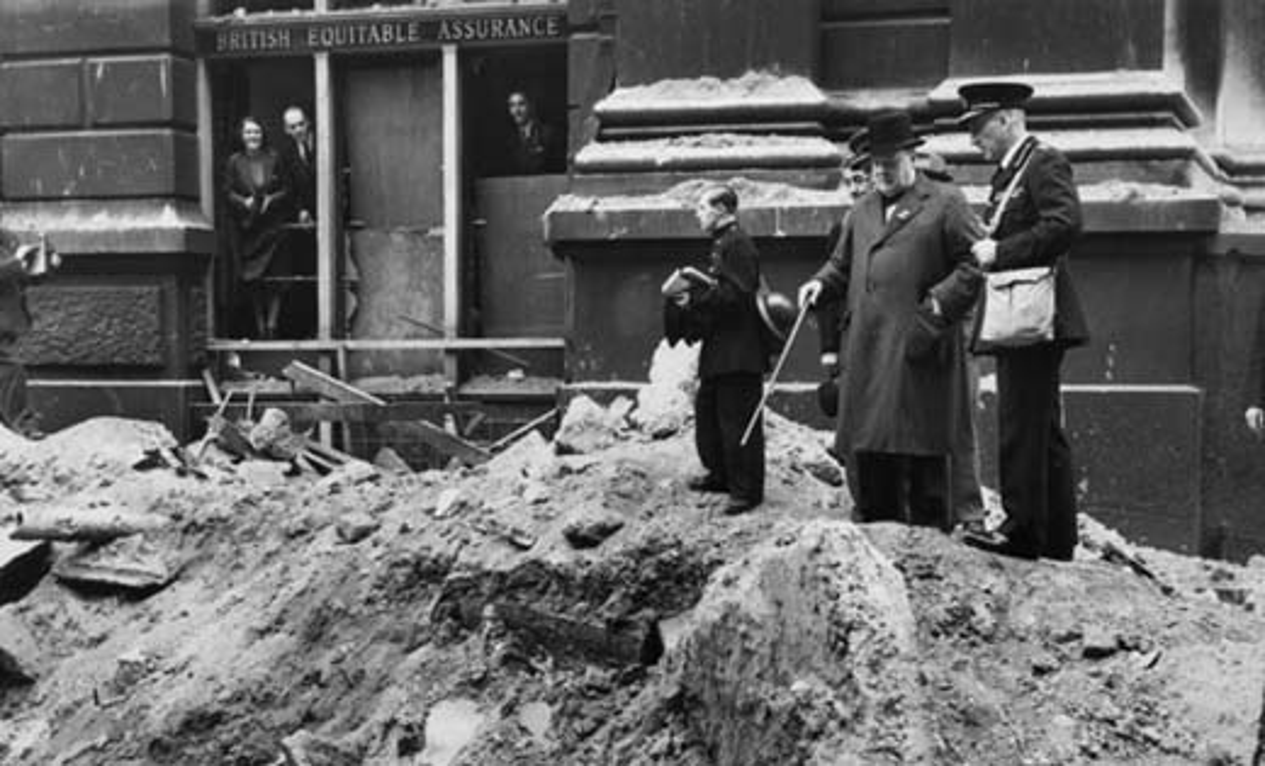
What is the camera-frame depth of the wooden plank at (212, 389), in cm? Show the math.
Opposite edges: (204, 367), (219, 406)
Real size parallel to the image plane ~ 33.8 cm
Size in pixels = sqrt((219 - 204)**2 + (406 - 367)**2) = 42 px
Focal length ~ 1670 px
Depth = focal length * real size / size in pixels = 1670 * 33.8 / 42 = 1344.0 cm
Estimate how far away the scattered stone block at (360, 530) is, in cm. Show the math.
Opposite edges: (335, 534), (379, 522)
Real size parallel to the image plane ~ 22.0 cm
Size in pixels = sqrt((379 - 335)**2 + (534 - 522)**2) = 46 px
Depth = focal length * real size / size in pixels = 1670 * 22.0 / 46 = 798.7 cm
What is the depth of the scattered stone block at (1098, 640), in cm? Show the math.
Opposite edges: (1081, 644), (1121, 644)
Real size parallel to the image plane ~ 13.4 cm
Size in pixels = 1121 - 1081 = 40 px
Depth = focal length * real size / size in pixels = 1670 * 13.4 / 40 = 559.5 cm
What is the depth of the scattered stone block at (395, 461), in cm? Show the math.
Opposite edges: (376, 452), (411, 472)
Real size parallel to the image plane ~ 29.4 cm
Size in pixels = sqrt((411 - 376)**2 + (472 - 452)**2) = 40 px
Depth = focal length * real size / size in pixels = 1670 * 29.4 / 40 = 1227.5 cm
